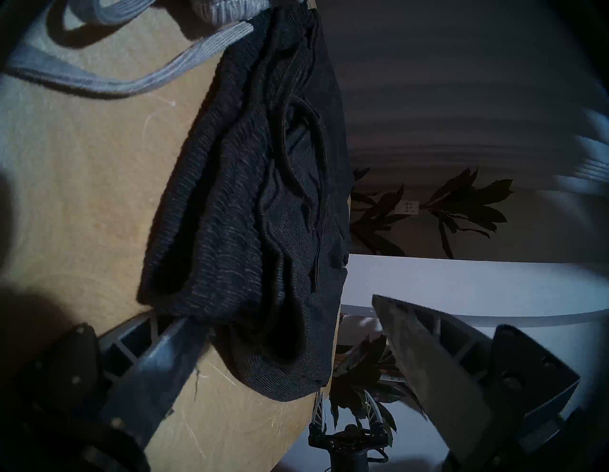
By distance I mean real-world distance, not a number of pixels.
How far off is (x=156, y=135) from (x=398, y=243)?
4.577 feet

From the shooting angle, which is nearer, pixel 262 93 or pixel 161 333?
pixel 161 333

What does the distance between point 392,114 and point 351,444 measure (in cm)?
117.8

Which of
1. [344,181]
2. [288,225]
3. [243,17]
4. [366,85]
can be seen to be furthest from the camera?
[366,85]

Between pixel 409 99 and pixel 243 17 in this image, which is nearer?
pixel 243 17

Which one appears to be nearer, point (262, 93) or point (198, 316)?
point (198, 316)

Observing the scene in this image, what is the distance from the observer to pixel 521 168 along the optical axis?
1.10m

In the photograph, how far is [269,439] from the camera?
0.21m

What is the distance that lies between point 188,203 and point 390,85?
106.6 centimetres

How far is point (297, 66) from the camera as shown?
0.465 ft

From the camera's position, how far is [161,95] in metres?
0.08

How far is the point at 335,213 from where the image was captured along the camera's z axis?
34.6cm

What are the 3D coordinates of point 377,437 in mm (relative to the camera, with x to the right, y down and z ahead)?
(142, 369, 361)

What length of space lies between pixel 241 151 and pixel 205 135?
18 millimetres

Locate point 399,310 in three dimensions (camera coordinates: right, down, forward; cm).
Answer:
(4.0, 3.0, 8.9)

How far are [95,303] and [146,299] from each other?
0.068 feet

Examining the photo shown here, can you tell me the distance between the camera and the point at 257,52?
128mm

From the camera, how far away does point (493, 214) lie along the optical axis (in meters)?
1.04

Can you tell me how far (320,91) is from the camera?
255 millimetres

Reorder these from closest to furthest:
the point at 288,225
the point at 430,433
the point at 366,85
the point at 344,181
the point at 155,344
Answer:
the point at 155,344 < the point at 288,225 < the point at 344,181 < the point at 366,85 < the point at 430,433

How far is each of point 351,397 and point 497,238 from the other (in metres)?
1.24

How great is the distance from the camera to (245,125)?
0.11 m

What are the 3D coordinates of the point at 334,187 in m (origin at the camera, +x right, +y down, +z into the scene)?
(0.057, -0.075, 0.365)
